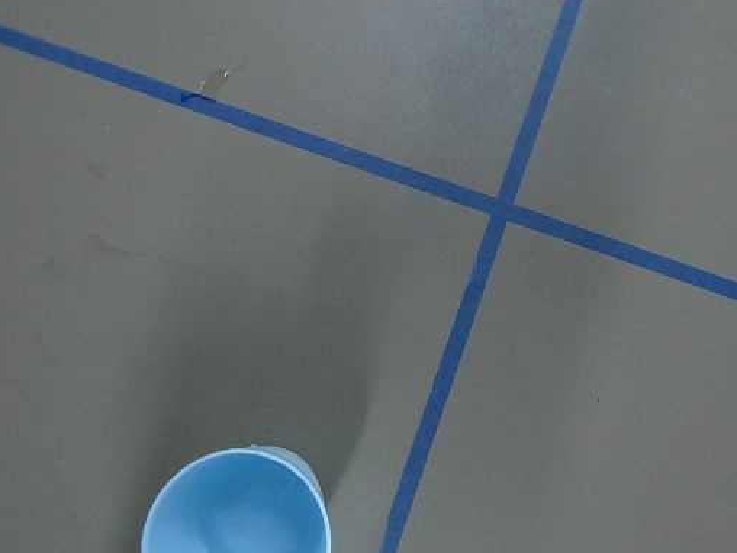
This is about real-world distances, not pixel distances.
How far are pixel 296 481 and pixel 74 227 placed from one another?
7.30 inches

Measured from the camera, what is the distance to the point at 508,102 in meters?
0.387

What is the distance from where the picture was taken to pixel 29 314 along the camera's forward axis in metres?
0.371

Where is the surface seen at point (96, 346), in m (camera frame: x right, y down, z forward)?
(-0.148, 0.038, 0.370)

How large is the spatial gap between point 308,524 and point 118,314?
153 millimetres

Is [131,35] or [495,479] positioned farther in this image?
[131,35]

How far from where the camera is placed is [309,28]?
1.282ft

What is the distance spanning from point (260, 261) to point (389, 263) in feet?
0.237

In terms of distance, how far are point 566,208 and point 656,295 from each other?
0.232 ft

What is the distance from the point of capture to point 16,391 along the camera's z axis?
36.7cm

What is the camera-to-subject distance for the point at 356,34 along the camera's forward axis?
391mm

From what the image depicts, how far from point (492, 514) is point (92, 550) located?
0.212 m

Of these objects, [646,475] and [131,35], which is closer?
[646,475]

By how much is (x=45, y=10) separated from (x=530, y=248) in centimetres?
31.2

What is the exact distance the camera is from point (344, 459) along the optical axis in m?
0.365

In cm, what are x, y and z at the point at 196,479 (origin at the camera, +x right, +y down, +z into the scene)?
(-7.9, 9.4, 31.5)

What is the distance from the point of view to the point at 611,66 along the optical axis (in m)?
0.390

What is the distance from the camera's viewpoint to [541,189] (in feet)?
1.251

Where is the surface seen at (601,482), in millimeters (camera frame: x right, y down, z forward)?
(127, 113, 364)

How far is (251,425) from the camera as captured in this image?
1.202ft
